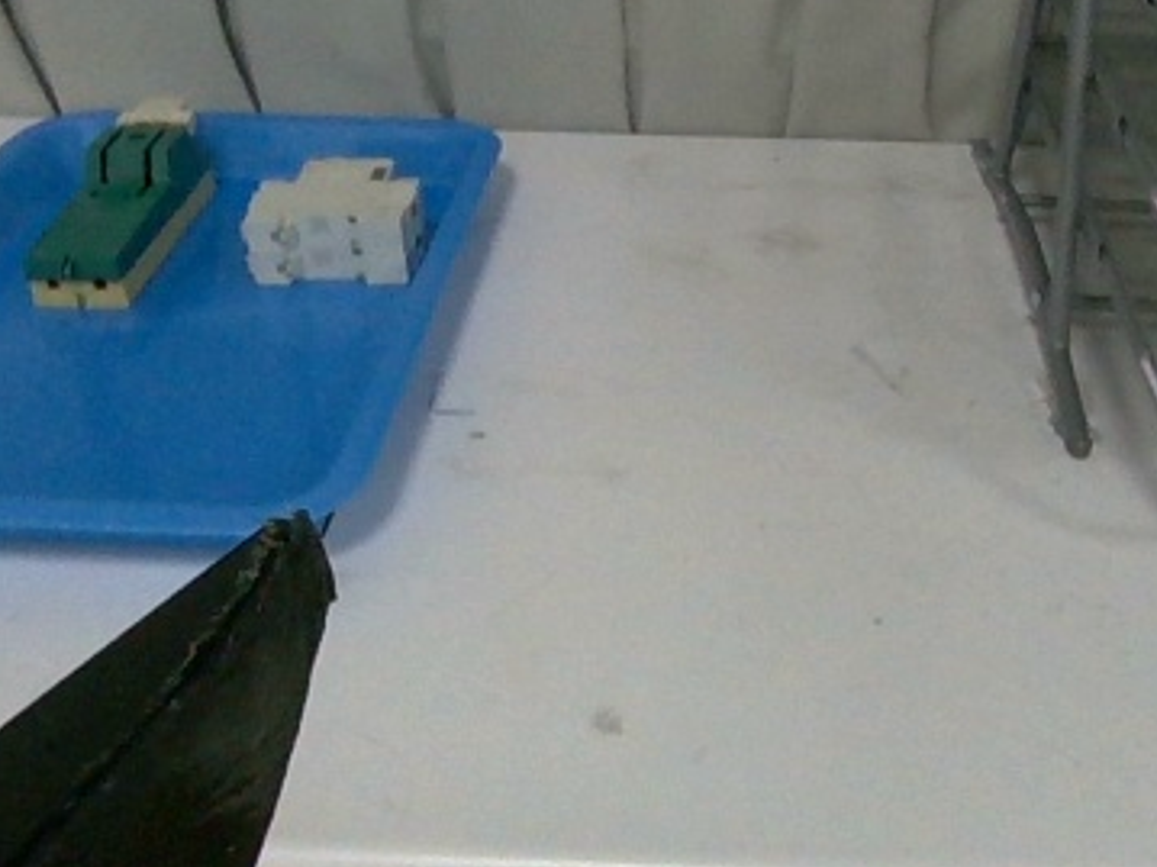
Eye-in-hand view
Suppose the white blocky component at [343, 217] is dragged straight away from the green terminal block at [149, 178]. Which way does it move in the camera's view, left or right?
right
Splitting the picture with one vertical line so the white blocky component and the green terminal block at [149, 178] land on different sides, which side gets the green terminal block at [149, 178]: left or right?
left
